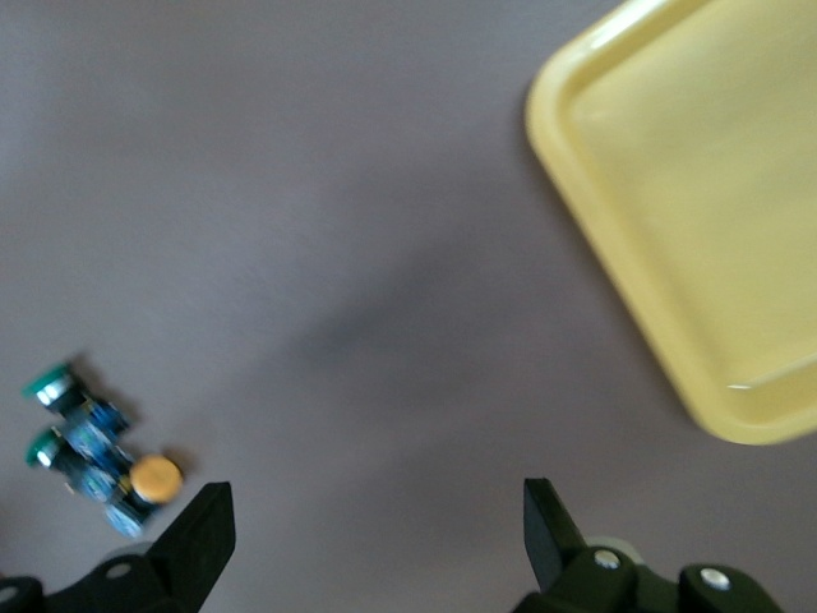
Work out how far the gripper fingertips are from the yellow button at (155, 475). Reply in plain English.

It's 0.33 m.

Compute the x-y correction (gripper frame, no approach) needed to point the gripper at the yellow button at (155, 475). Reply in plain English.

In the gripper's own frame, pointing the fingers straight at the yellow button at (155, 475) calls for a shift of 0.20 m to the left and 0.11 m down.

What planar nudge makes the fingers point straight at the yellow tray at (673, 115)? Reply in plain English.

0.16 m to the right and 0.15 m up, roughly.

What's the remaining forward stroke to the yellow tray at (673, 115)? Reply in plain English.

Something like 0.12 m.

